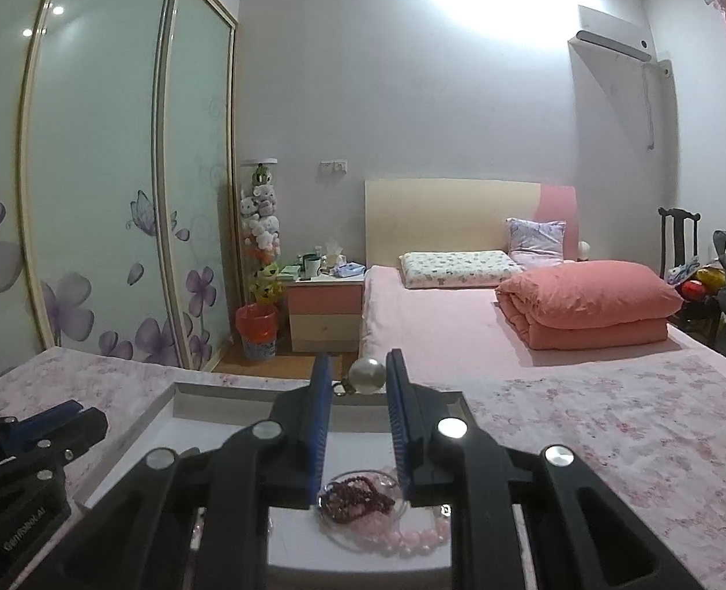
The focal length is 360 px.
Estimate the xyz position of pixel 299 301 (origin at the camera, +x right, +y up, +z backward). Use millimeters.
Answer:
(-372, -42, -2062)

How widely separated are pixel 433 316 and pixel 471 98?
1.539 metres

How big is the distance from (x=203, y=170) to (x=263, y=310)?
2.995 feet

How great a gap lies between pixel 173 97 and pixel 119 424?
1.644 meters

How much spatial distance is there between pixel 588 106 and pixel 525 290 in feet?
6.127

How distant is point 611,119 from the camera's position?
1.968m

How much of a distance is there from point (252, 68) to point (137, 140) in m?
1.223

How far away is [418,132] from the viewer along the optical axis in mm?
2086

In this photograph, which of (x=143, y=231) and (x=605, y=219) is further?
(x=605, y=219)

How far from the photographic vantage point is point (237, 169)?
7.056 ft

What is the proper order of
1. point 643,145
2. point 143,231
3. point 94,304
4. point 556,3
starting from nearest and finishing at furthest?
point 94,304
point 143,231
point 556,3
point 643,145

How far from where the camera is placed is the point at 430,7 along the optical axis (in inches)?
71.50

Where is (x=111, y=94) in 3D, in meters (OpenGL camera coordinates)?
(-0.968, 0.752, -0.939)

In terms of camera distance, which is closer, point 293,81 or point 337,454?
point 337,454

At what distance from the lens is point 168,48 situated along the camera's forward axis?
1173 mm

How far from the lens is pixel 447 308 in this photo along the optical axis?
5.151 feet

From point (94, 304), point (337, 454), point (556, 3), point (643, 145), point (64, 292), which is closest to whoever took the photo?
point (337, 454)

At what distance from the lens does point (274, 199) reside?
208.3 cm

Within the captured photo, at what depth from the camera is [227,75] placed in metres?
1.910

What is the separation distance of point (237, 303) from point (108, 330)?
4.189 ft

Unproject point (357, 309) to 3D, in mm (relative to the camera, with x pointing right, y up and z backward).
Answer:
(-30, -82, -2034)

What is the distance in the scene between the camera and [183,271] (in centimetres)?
161.6
